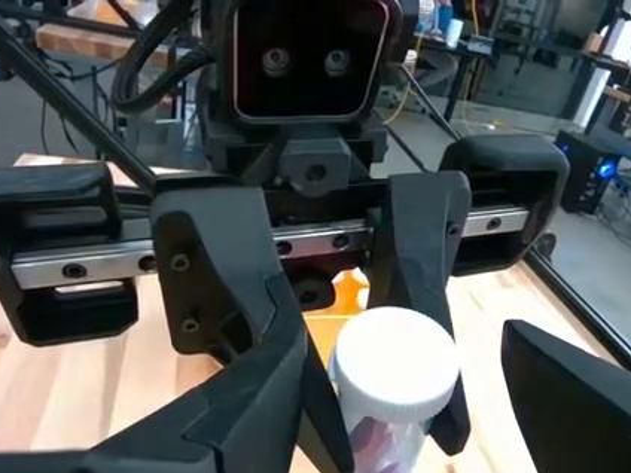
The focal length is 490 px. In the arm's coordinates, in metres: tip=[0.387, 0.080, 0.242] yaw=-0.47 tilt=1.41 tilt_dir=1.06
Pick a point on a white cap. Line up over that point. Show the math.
White cap: at (395, 363)
Where the gripper would land: (415, 347)
Gap right in the image ~ -0.006 m
Gap up in the image ~ -0.011 m
Image right, in the arm's axes = (cos(yaw), sin(yaw)) = (cos(-0.47), sin(-0.47)) = (0.892, -0.453)
Image up, in the arm's axes = (-sin(yaw), cos(yaw)) = (0.453, 0.892)
Move = gap right * image right + gap up * image up = -0.006 * (0.892, -0.453) + (-0.011) * (0.453, 0.892) = (-0.010, -0.007) m
New position = tip + move = (0.387, 0.080) + (-0.010, -0.007) = (0.377, 0.073) m
Distance to move = sqrt((-0.010)**2 + (-0.007)**2) = 0.012 m
Lined up to begin with (within 0.02 m)? 0.012 < 0.02, so yes
